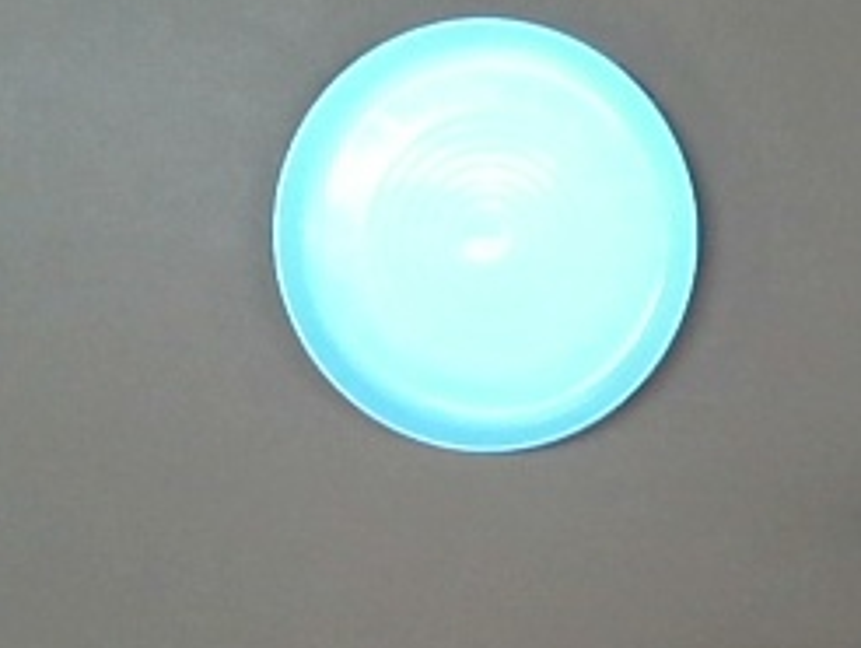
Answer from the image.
need width of the light blue plate near (x=484, y=232)
[A] 394 millimetres [B] 844 millimetres [C] 184 millimetres

C

